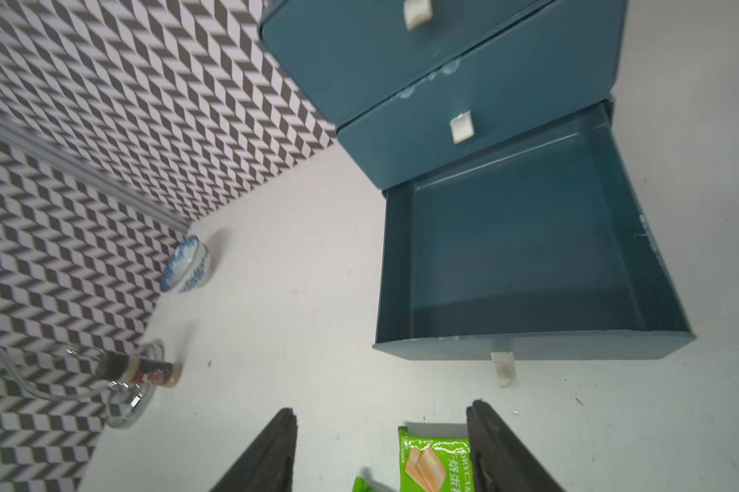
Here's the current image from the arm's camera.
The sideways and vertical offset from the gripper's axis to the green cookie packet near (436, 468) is 54 mm right and 144 mm down.
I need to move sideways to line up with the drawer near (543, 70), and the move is 112 mm right.
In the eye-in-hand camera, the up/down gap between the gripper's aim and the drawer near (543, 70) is 108 mm up.
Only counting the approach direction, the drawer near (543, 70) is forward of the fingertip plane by 147 mm.
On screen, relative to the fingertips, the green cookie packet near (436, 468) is lower.
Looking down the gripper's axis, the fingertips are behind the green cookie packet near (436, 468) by 60 mm.
